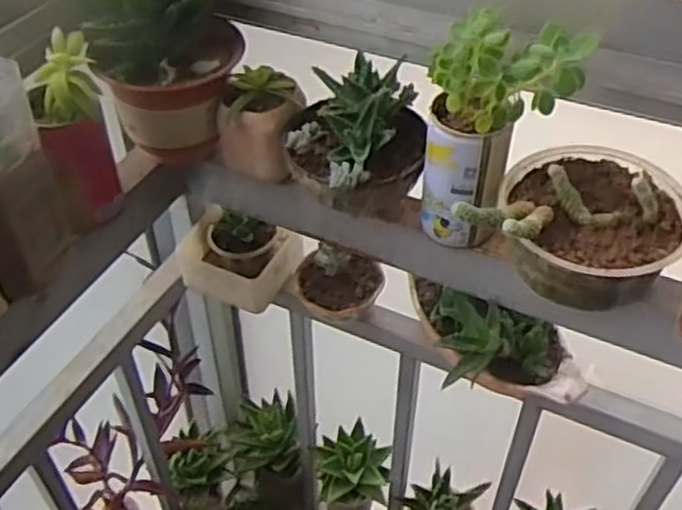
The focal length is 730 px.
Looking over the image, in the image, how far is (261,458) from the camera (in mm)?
1009

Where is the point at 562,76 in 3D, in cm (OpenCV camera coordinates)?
(14.3, -11.5, 47.2)

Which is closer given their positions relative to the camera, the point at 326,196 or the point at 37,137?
the point at 37,137

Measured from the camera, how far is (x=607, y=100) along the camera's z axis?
548 mm

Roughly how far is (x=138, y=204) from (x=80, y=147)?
102 millimetres

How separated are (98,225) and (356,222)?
0.224m

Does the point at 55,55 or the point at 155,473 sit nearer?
the point at 55,55

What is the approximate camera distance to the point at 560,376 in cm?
65.7

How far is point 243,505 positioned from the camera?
1102 millimetres

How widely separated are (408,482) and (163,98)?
24.00 inches

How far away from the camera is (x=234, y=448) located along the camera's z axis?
1.033 meters

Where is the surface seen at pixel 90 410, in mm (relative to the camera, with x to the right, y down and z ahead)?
(-295, 183, 851)

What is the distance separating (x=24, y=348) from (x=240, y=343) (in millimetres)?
494

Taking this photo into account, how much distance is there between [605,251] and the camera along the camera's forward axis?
53.4cm

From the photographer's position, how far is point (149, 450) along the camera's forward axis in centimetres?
87.6

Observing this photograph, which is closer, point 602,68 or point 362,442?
point 602,68

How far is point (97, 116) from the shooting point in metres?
0.560

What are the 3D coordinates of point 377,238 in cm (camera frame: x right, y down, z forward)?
(3.3, -1.5, 65.8)

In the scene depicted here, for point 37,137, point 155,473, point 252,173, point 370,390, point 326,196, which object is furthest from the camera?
point 370,390

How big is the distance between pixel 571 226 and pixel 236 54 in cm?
32.1

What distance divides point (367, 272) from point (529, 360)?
18.4 centimetres

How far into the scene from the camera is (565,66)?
47.6 centimetres

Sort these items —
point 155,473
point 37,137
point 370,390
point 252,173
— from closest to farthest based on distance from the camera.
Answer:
point 37,137 < point 252,173 < point 155,473 < point 370,390
